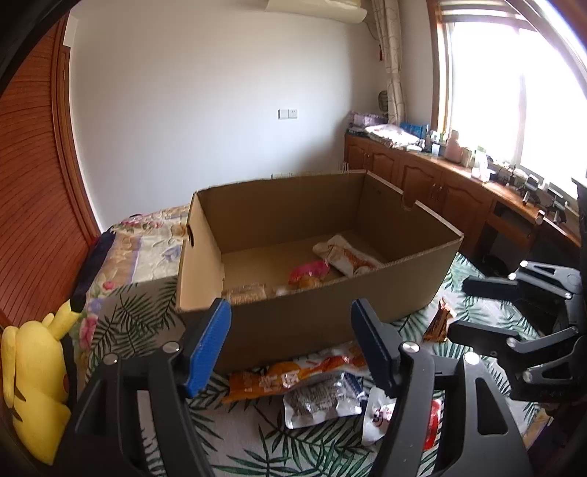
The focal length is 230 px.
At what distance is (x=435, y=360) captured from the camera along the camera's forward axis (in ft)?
0.216

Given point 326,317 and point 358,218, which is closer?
point 326,317

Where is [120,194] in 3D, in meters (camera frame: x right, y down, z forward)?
(-1.516, -0.437, 1.534)

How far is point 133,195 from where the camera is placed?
1.594 m

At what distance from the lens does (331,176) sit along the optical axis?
0.368 meters

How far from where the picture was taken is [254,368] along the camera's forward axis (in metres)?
0.216

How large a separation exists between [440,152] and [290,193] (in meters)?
1.587

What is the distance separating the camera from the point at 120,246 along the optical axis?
0.768m

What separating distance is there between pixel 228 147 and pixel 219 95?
46.8cm

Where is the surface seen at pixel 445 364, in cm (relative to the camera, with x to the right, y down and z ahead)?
(5.9, 4.6, 6.2)

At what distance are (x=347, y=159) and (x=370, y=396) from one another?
85.94 inches

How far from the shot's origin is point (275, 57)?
1.384m

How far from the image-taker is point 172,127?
1.444m

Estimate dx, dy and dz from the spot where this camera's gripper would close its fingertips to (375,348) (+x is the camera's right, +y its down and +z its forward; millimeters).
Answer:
(34, 7, -51)

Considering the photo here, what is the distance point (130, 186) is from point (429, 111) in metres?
2.596

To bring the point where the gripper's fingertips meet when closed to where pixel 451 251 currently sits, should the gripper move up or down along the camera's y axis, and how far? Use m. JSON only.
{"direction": "up", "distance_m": 0.026}

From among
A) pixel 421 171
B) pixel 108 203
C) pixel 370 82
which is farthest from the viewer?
pixel 370 82

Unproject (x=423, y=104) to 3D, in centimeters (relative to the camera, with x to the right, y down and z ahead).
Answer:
(109.2, -116.5, 137.7)

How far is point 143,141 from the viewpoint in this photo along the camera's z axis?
4.585 ft

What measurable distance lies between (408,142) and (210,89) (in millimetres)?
1581

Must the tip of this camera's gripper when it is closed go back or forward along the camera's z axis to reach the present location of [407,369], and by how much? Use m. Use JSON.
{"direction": "back", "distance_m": 0.066}

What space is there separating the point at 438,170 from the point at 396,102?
0.846m

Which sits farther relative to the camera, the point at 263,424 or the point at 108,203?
the point at 108,203

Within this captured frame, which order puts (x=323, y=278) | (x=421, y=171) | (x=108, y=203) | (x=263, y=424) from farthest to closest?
(x=108, y=203) > (x=421, y=171) > (x=323, y=278) > (x=263, y=424)

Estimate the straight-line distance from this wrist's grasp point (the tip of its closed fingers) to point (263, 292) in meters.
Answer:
0.168

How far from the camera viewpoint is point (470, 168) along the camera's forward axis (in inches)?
44.19
